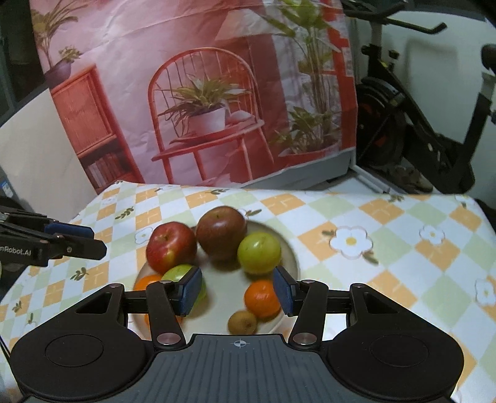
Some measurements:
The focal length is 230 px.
The dark red apple has a width of 5.7 centimeters.
Seen from the camera, the small brown fruit lies at a depth of 19.2 centimeters.
Measured point to point, the table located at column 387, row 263 and the cream plate located at column 293, row 255 are 11.6 centimeters apart.
